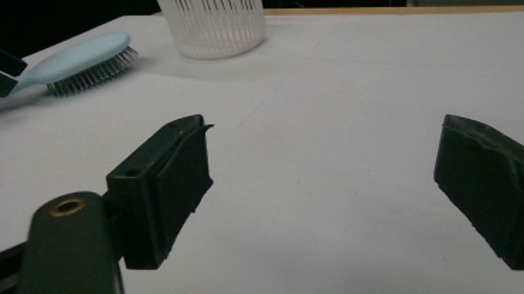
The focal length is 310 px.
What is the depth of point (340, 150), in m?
0.217
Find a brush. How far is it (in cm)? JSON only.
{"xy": [84, 65], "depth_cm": 35.4}
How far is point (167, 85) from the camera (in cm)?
34.3
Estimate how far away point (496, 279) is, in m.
0.136
